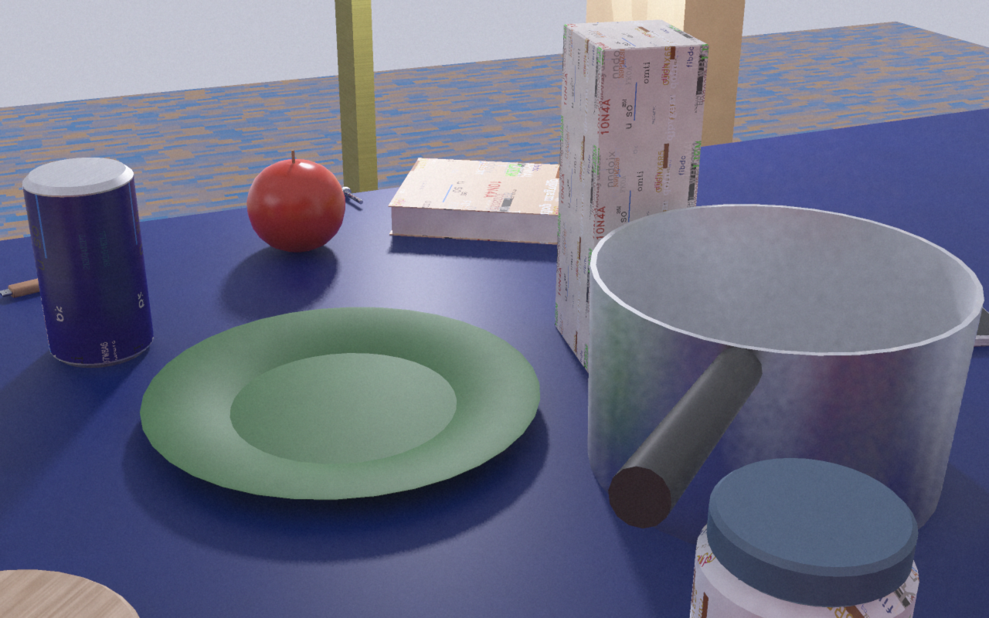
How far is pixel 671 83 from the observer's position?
0.705 metres

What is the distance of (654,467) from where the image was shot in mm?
404

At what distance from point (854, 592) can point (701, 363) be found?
0.208 m

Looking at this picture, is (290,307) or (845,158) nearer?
(290,307)

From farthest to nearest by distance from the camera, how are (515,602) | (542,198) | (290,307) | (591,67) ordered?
1. (542,198)
2. (290,307)
3. (591,67)
4. (515,602)

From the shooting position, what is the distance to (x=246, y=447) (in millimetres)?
679

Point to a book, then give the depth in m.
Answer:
(478, 202), 0.991 m

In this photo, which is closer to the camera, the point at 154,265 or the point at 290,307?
the point at 290,307

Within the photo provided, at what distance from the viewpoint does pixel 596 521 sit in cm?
62.6

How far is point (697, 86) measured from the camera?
0.710 m

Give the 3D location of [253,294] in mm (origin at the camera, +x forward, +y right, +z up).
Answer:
(883, -176, 10)

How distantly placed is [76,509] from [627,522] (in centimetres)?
34.8

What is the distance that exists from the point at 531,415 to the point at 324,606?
0.606 ft

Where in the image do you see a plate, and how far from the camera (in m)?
(340, 402), 0.730 m

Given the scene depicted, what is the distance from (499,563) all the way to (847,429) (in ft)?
0.584

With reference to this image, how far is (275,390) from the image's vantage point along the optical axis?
2.438 feet

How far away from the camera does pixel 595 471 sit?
2.178ft

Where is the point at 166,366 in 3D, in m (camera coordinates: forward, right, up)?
(0.749, -0.203, -0.036)

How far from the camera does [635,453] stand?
0.421 metres
